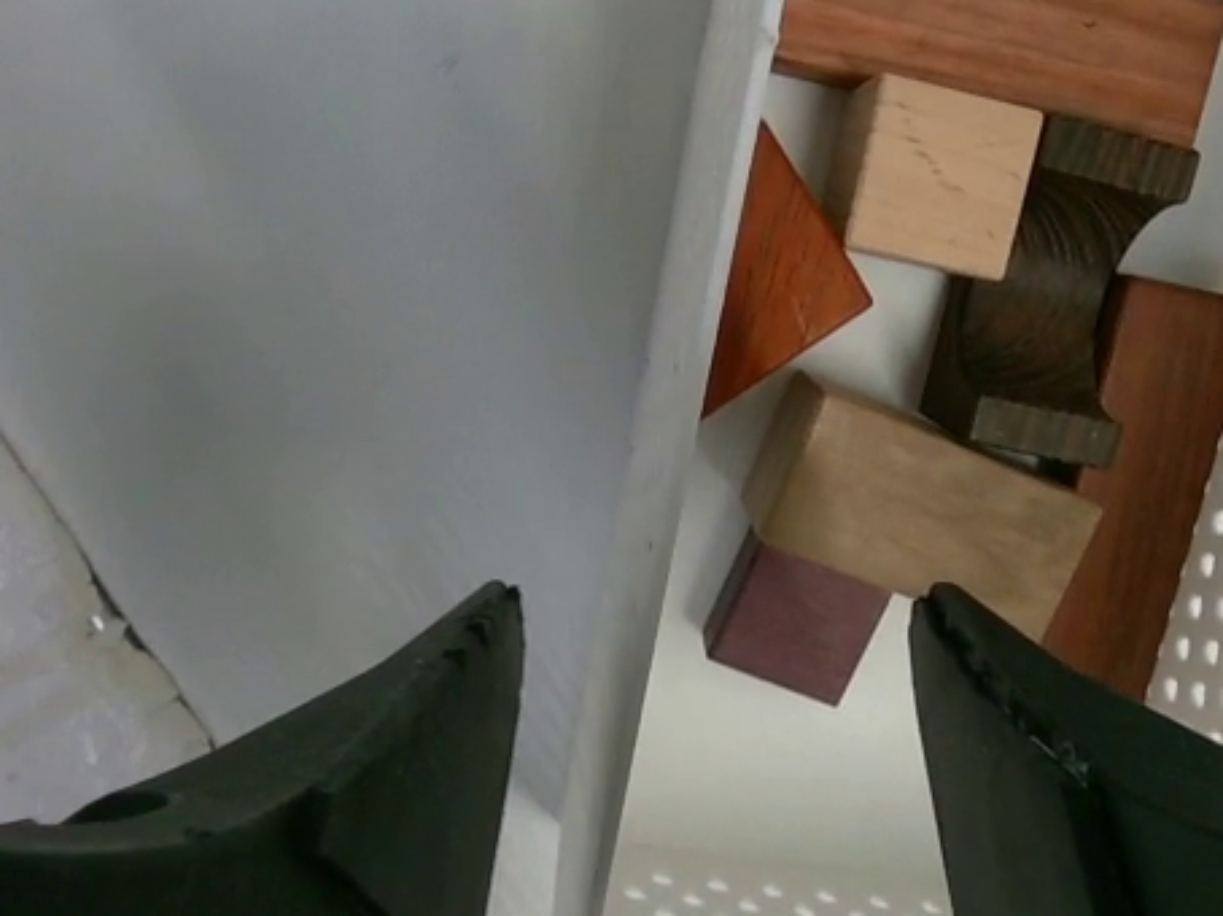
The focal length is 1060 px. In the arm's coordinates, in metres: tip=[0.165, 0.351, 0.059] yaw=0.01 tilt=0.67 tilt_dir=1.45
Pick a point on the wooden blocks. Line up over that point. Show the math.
Wooden blocks: pixel (973, 327)
Going straight down, the gripper lands at: (681, 489)
Error right in the picture ≈ 0.054 m
Error up in the picture ≈ 0.034 m
Picture right, in the arm's axes = (cos(yaw), sin(yaw)) = (cos(0.01), sin(0.01)) = (1.000, 0.010)
Picture up, in the arm's axes = (-sin(yaw), cos(yaw)) = (-0.010, 1.000)
Move = error right · picture right + error up · picture up = 0.054 · (1.000, 0.010) + 0.034 · (-0.010, 1.000) = (0.054, 0.035) m
Goal = tip + move = (0.165, 0.351) + (0.054, 0.035) = (0.219, 0.386) m
Length of the move = √(0.054² + 0.035²) = 0.064 m
Lined up before the move (within 0.02 m)? 0.064 ≥ 0.02, so no
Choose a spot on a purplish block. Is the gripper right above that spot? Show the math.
Purplish block: pixel (798, 604)
Going straight down, the gripper lands at: (681, 489)
Error right in the picture ≈ 0.021 m
Error up in the picture ≈ -0.018 m
Picture right, in the arm's axes = (cos(yaw), sin(yaw)) = (cos(0.01), sin(0.01)) = (1.000, 0.010)
Picture up, in the arm's axes = (-sin(yaw), cos(yaw)) = (-0.010, 1.000)
Move = error right · picture right + error up · picture up = 0.021 · (1.000, 0.010) + (-0.018) · (-0.010, 1.000) = (0.021, -0.018) m
Goal = tip + move = (0.165, 0.351) + (0.021, -0.018) = (0.186, 0.333) m
Length of the move = √(0.021² + (-0.018)²) = 0.028 m
Lined up (within 0.02 m)? 0.028 ≥ 0.02, so no
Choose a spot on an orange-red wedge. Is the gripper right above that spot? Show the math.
Orange-red wedge: pixel (777, 273)
Going straight down, the gripper lands at: (681, 489)
Error right in the picture ≈ 0.014 m
Error up in the picture ≈ 0.046 m
Picture right, in the arm's axes = (cos(yaw), sin(yaw)) = (cos(0.01), sin(0.01)) = (1.000, 0.010)
Picture up, in the arm's axes = (-sin(yaw), cos(yaw)) = (-0.010, 1.000)
Move = error right · picture right + error up · picture up = 0.014 · (1.000, 0.010) + 0.046 · (-0.010, 1.000) = (0.014, 0.046) m
Goal = tip + move = (0.165, 0.351) + (0.014, 0.046) = (0.179, 0.397) m
Length of the move = √(0.014² + 0.046²) = 0.048 m
Lined up (within 0.02 m)? 0.048 ≥ 0.02, so no
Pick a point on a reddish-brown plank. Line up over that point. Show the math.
Reddish-brown plank: pixel (1170, 462)
Going straight down, the gripper lands at: (681, 489)
Error right in the picture ≈ 0.095 m
Error up in the picture ≈ 0.008 m
Picture right, in the arm's axes = (cos(yaw), sin(yaw)) = (cos(0.01), sin(0.01)) = (1.000, 0.010)
Picture up, in the arm's axes = (-sin(yaw), cos(yaw)) = (-0.010, 1.000)
Move = error right · picture right + error up · picture up = 0.095 · (1.000, 0.010) + 0.008 · (-0.010, 1.000) = (0.095, 0.009) m
Goal = tip + move = (0.165, 0.351) + (0.095, 0.009) = (0.260, 0.360) m
Length of the move = √(0.095² + 0.009²) = 0.095 m
Lined up before the move (within 0.02 m)? 0.095 ≥ 0.02, so no
